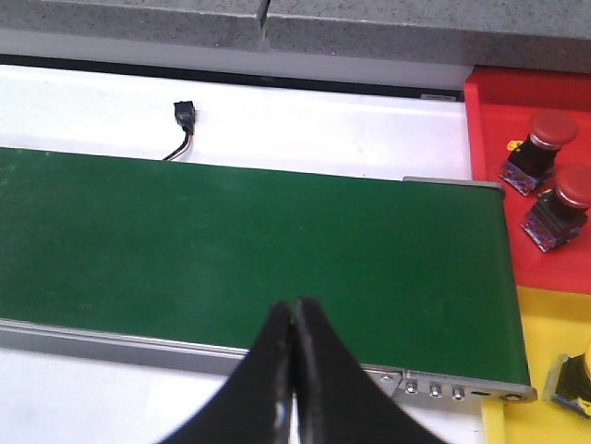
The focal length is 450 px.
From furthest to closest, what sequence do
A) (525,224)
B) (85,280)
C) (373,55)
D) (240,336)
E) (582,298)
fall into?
(373,55)
(525,224)
(582,298)
(85,280)
(240,336)

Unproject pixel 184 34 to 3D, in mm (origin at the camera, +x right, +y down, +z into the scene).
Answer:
(-113, -183, 476)

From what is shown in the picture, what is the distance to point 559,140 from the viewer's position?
37.2 cm

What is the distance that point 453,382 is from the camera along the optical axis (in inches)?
10.95

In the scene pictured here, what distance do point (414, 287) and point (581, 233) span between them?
0.20 metres

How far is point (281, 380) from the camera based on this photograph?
78mm

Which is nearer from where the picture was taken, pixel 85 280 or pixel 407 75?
pixel 85 280

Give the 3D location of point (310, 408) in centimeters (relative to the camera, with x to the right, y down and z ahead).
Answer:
(0.3, 3.1, 7.1)

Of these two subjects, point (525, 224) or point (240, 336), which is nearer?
point (240, 336)

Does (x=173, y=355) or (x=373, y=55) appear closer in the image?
(x=173, y=355)

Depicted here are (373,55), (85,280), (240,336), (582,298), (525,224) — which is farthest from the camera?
(373,55)

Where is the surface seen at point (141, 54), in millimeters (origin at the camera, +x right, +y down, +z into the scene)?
(-174, -181, 527)

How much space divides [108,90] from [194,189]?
0.817ft

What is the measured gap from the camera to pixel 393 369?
0.928 feet

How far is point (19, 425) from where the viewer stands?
33.3 cm

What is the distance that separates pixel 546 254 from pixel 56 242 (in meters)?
0.40

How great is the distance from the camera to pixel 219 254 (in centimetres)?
33.2

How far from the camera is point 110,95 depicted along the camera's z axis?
0.53 metres

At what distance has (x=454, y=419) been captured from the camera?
32.7 centimetres

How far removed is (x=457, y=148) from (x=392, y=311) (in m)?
0.23

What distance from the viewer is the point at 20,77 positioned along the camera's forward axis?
55.1 centimetres

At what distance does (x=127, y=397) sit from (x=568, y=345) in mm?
337

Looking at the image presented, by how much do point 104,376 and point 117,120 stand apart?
10.96 inches
